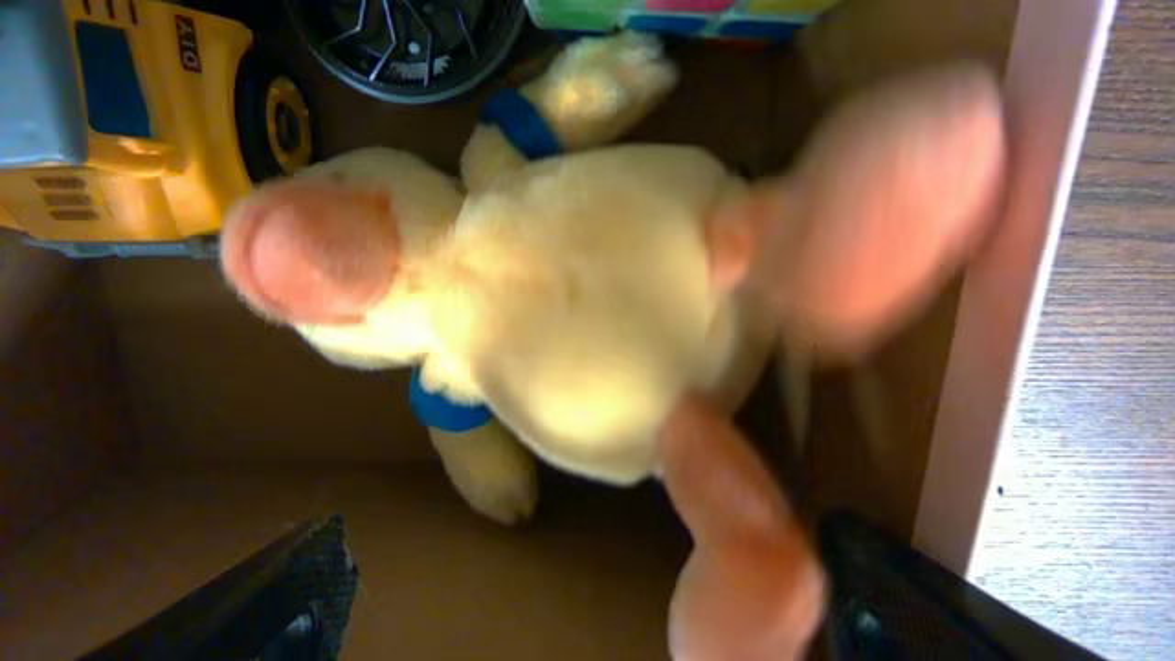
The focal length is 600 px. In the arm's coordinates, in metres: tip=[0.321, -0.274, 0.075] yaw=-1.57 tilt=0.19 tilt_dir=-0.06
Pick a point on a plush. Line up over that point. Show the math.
Plush: pixel (544, 278)
Spot straight below the gripper: (583, 374)
Gap right in the image ~ -0.007 m
Gap up in the image ~ 0.040 m
Image right, in the arm's axes = (cos(yaw), sin(yaw)) = (cos(-1.57), sin(-1.57)) = (0.001, -1.000)
Image up, in the arm's axes = (-sin(yaw), cos(yaw)) = (1.000, 0.001)
Move = gap right * image right + gap up * image up = -0.007 * (0.001, -1.000) + 0.040 * (1.000, 0.001) = (0.040, 0.007) m
Target = tip + move = (0.321, -0.274) + (0.040, 0.007) = (0.361, -0.267) m
Length of the move = sqrt(0.040**2 + 0.007**2) = 0.041 m
Lined up to begin with (within 0.02 m)? 0.041 >= 0.02, so no
